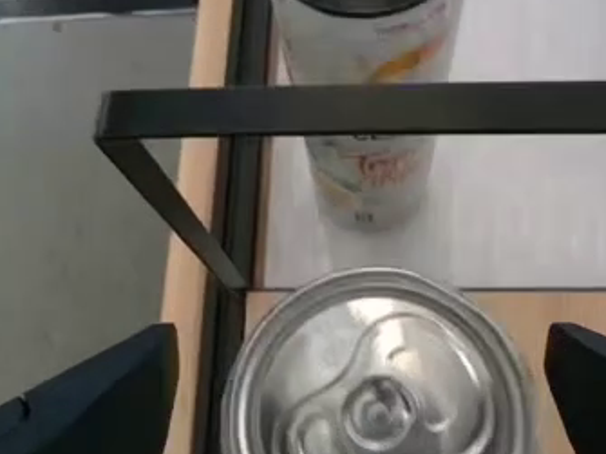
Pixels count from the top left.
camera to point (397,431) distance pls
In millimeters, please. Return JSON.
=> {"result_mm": 102}
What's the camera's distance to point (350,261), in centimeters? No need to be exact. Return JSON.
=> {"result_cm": 29}
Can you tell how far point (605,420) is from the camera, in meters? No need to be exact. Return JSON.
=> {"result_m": 0.09}
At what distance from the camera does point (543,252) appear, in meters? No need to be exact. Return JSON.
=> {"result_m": 0.28}
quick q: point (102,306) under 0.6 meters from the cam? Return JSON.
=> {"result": false}
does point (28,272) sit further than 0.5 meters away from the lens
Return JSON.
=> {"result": true}
